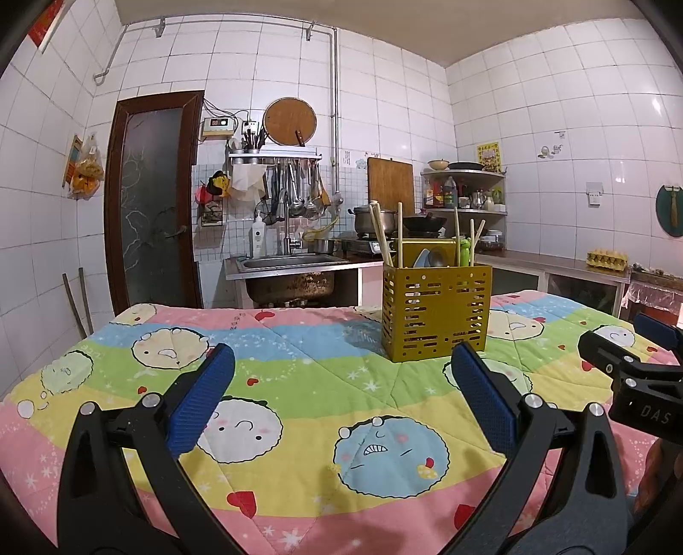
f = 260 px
Quick one: depth of the surface at column 181, row 309?
(1) 20.3 inches
(2) 13.1 inches
=> 1
Is it the case that the surface at column 448, row 415 lies farther from the camera than the surface at column 348, row 489?
(1) Yes
(2) No
=> 1
Would you say the surface at column 445, row 318 sits under 6 inches away from the camera?
(1) No
(2) Yes
=> 1
What depth would a depth sensor at the camera report for the surface at column 296, row 266?
(1) 156.9 inches
(2) 45.1 inches
(3) 84.1 inches
=> 2
Which is at a greater distance from the camera, the surface at column 218, row 196 or the surface at column 211, row 433?
(1) the surface at column 211, row 433
(2) the surface at column 218, row 196
=> 2
Find the distance between the surface at column 348, row 489 and the surface at column 296, row 266.
(1) 40.9 inches
(2) 23.2 inches
=> 1
What distance is there between the surface at column 218, row 196 and the surface at column 211, row 433?
(1) 26.5 inches
(2) 55.6 inches
(3) 116.5 inches
=> 2
